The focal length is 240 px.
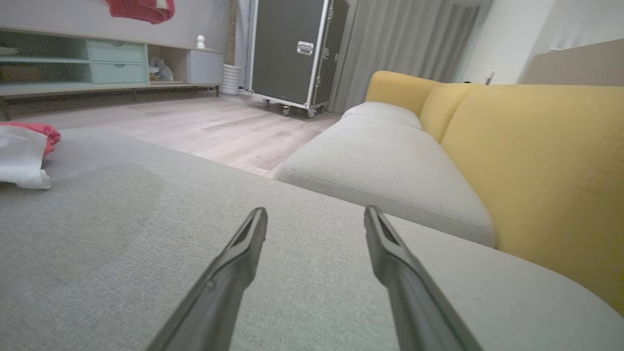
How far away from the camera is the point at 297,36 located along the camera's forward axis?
7.602 ft

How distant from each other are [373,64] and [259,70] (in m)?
1.575

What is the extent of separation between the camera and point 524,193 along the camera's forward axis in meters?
0.545

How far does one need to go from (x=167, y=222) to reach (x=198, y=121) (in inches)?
75.96

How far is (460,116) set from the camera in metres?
1.242

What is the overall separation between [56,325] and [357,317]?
23.0 cm

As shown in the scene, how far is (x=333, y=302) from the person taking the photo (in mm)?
222

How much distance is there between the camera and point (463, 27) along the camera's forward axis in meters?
2.771

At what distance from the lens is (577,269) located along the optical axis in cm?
44.7

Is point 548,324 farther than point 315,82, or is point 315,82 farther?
point 315,82

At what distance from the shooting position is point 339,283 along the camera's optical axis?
0.242m

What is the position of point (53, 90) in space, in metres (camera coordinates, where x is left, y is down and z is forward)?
(1.640, -0.660, 1.435)

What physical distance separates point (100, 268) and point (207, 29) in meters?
3.491

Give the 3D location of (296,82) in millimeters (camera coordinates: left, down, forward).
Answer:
(165, -1176, 2497)

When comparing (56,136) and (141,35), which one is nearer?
(56,136)

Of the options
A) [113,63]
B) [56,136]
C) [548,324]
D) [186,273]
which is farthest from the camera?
[113,63]

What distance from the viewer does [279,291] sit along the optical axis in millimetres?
220

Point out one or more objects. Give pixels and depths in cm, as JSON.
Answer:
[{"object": "wooden floor", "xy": [220, 126], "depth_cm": 192.4}]
